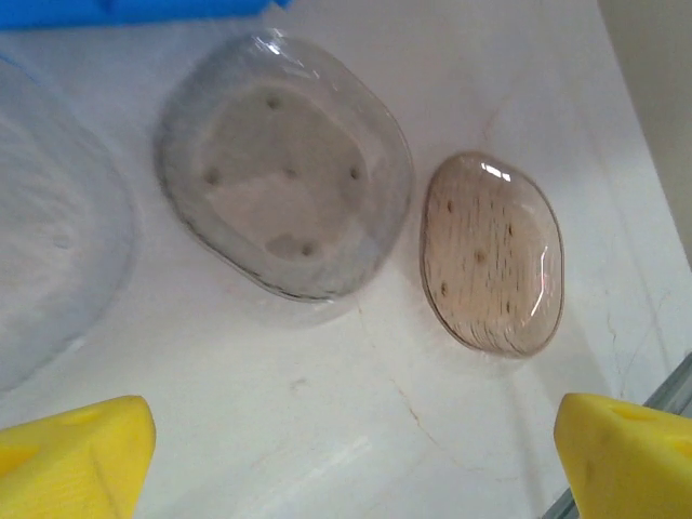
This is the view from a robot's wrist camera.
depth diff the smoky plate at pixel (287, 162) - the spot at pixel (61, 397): 7.2 cm.
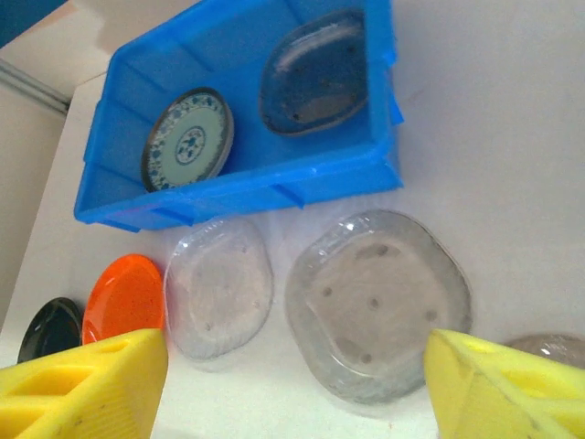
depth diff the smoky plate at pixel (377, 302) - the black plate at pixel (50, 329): -20.7 cm.
